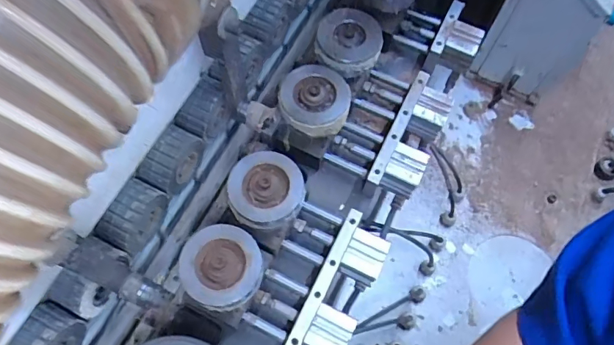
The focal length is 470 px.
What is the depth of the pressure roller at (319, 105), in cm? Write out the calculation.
Edges: (277, 98), (351, 98)
Actual size ≈ 8.0 cm
Size in the image = 351 - 277 = 74 px
Depth = focal length × actual size / size in the image = 470 × 8.0 / 74 = 50.8 cm
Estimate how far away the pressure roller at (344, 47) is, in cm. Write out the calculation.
Edges: (348, 7), (348, 78)
Actual size ≈ 8.0 cm
Size in the image = 78 - 7 = 71 px
Depth = focal length × actual size / size in the image = 470 × 8.0 / 71 = 53.0 cm
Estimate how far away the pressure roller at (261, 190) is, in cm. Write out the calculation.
Edges: (226, 190), (305, 190)
Actual size ≈ 7.7 cm
Size in the image = 305 - 226 = 79 px
Depth = focal length × actual size / size in the image = 470 × 7.7 / 79 = 45.8 cm
